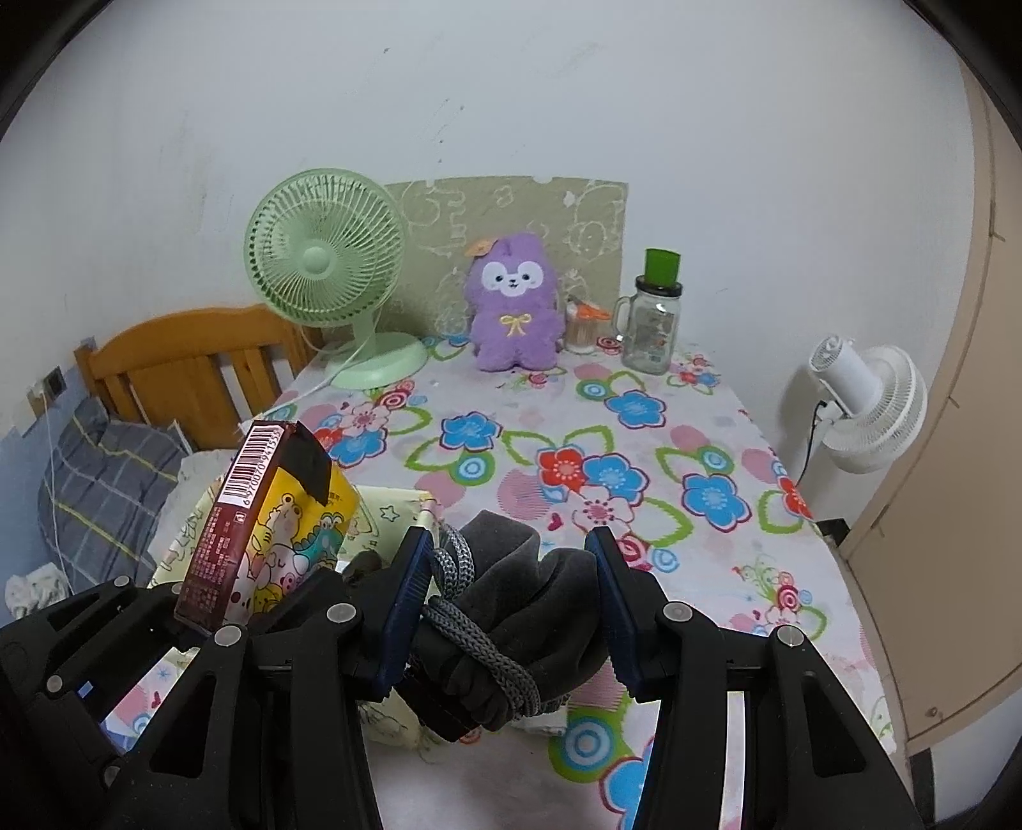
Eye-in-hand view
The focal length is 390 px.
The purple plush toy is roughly 0.125 metres across.
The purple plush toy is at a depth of 0.546 metres.
